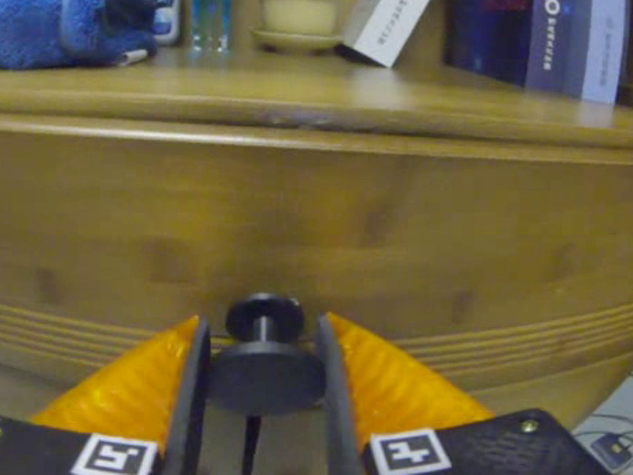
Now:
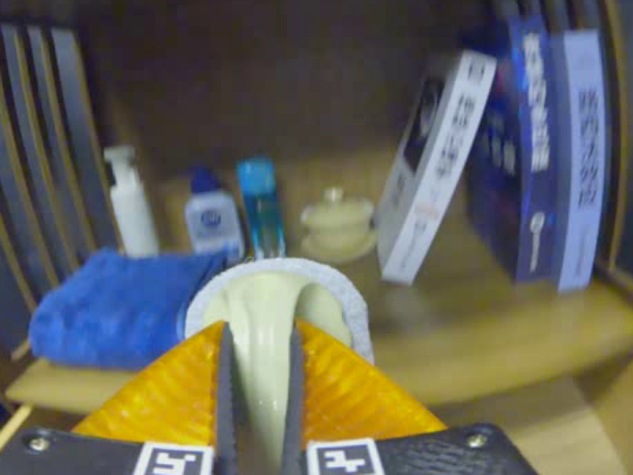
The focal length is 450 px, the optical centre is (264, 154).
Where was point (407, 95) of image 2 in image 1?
out of view
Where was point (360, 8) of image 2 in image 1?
out of view
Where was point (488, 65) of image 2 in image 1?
out of view
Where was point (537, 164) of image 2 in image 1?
out of view
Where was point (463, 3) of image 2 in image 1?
out of view
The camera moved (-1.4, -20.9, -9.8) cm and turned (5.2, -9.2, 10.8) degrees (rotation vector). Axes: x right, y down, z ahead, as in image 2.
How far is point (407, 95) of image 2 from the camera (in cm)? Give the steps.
In image 1: out of view, so can't triangulate
Depth by eye ≈ 53.7 cm
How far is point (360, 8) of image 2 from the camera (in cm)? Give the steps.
In image 1: out of view, so can't triangulate
Depth by eye ≈ 51.9 cm
